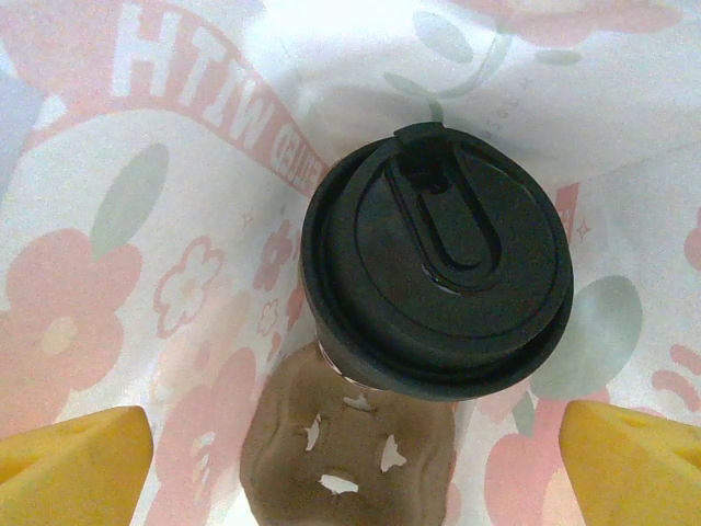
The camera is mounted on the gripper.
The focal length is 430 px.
Which has the larger distance to the camera, the spot at column 669, row 458 or the spot at column 571, row 454?
Answer: the spot at column 571, row 454
How far does the camera sit from the spot at column 78, row 450 (cm)?
Answer: 7.2 centimetres
Tell me the distance from the viewpoint to the spot at column 43, row 473. I need it in cm.
Answer: 6.4 centimetres
Need depth of the spot at column 624, row 468 from the camera. I need it in cm.
Answer: 7.3 centimetres
how far between the spot at column 108, row 492 and the spot at column 36, row 457
I need it in cm.
Answer: 1.6 centimetres
